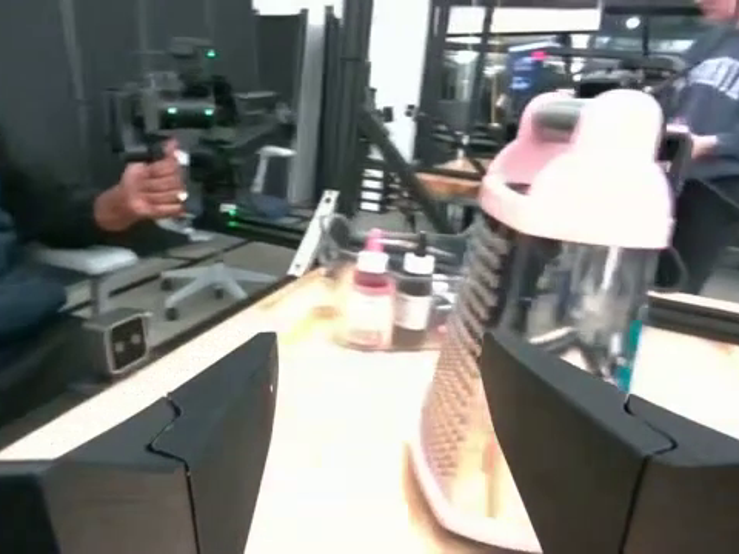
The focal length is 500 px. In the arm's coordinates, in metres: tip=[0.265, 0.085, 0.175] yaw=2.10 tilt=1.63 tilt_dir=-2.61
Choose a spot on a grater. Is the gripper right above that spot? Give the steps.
Grater: at (562, 293)
Going straight down, the gripper lands: below the picture
Offset right in the picture ≈ 0.097 m
Offset up in the picture ≈ 0.129 m
Picture right, in the arm's axes = (cos(yaw), sin(yaw)) = (cos(2.10), sin(2.10)) = (-0.505, 0.863)
Picture up, in the arm's axes = (-sin(yaw), cos(yaw)) = (-0.863, -0.505)
Move = offset right × picture right + offset up × picture up = 0.097 × (-0.505, 0.863) + 0.129 × (-0.863, -0.505) = (-0.160, 0.019) m
New position = tip + move = (0.265, 0.085) + (-0.160, 0.019) = (0.105, 0.104) m
Length of the move = √((-0.160)² + 0.019²) = 0.161 m
Lined up (within 0.02 m)? 0.161 ≥ 0.02, so no
